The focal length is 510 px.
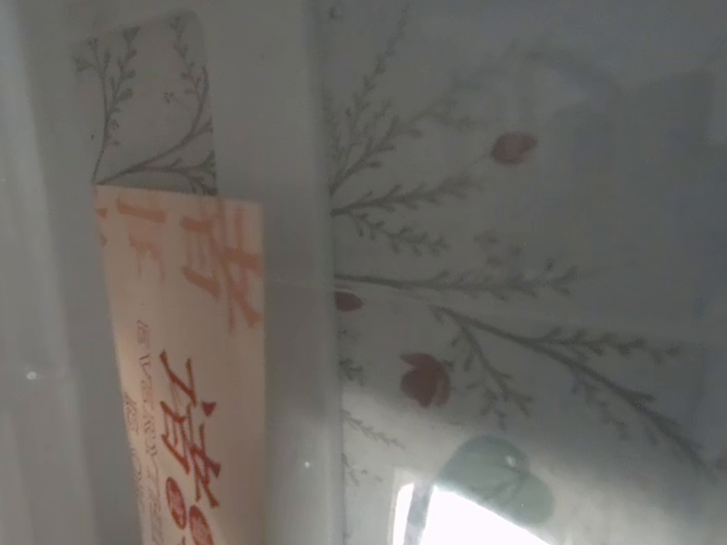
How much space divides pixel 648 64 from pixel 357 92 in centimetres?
4.8

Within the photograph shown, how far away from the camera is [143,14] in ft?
0.416

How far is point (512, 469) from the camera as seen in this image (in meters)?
0.112

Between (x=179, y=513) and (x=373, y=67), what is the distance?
103mm

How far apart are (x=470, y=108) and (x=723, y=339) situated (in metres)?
0.054

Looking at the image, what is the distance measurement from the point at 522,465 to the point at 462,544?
24mm

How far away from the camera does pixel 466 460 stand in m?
0.116

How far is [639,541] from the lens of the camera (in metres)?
0.106

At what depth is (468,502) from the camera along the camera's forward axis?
0.117 m

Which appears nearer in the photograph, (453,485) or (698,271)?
(698,271)

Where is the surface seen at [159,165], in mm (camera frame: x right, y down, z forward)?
(-56, -27, 133)

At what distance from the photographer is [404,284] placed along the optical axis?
11.4 cm

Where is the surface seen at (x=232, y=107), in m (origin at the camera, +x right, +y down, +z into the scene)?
(-0.032, -0.037, 0.121)

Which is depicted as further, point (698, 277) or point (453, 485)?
point (453, 485)

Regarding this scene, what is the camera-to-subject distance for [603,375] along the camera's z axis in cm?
10.4

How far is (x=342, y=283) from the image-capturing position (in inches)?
4.66

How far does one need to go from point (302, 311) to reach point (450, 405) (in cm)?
3.8

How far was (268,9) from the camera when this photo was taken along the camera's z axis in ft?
0.375

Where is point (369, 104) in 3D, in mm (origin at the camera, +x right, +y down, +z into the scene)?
(0, -32, 110)

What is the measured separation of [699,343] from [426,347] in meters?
0.045
